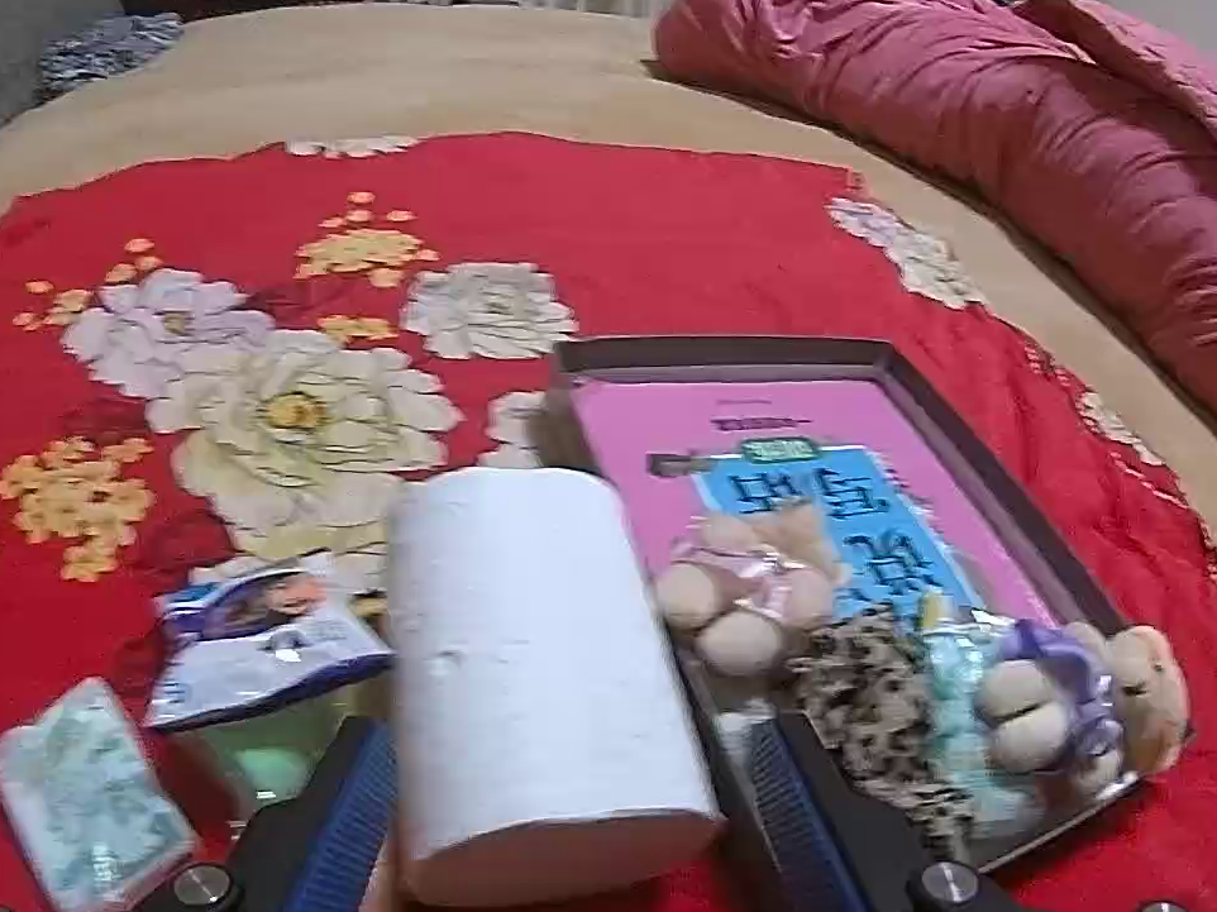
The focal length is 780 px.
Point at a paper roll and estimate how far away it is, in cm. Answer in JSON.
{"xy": [550, 762], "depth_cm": 19.0}
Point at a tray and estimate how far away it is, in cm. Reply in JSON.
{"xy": [642, 407], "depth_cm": 40.5}
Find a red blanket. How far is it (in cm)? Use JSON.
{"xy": [72, 430], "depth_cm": 35.6}
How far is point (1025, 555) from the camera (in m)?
0.37
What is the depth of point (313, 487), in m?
0.35
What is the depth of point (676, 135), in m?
0.82
